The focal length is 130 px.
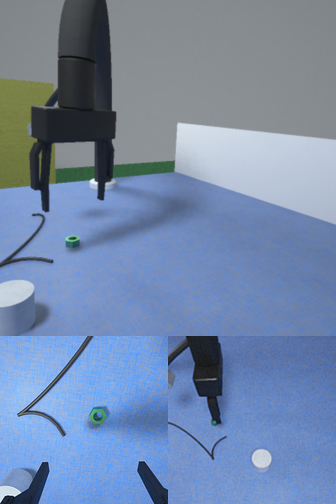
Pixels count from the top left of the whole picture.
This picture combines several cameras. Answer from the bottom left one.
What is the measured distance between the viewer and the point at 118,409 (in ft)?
0.713

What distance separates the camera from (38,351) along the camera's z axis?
7.39 inches

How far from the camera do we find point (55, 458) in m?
0.255

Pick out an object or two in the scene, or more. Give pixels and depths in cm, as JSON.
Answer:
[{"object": "cylinder", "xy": [13, 484], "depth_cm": 22.9}, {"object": "nut", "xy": [99, 419], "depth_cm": 21.6}]

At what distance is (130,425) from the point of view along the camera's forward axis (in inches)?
8.99

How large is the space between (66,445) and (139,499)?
0.221 m

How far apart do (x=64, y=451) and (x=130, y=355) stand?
0.204 meters

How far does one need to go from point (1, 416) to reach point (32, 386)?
0.265 feet

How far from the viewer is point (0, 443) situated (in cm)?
24.3

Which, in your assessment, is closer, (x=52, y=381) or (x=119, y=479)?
(x=52, y=381)

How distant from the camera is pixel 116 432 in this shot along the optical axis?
233 mm

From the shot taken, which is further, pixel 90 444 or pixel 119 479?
pixel 119 479

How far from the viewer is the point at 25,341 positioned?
7.22 inches

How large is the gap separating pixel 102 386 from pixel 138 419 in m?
0.089

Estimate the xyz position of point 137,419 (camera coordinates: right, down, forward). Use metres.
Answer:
(0.097, -0.002, 0.224)

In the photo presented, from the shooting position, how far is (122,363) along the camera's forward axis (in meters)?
0.192

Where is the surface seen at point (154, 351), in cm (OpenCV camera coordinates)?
(10.5, -10.3, 18.6)
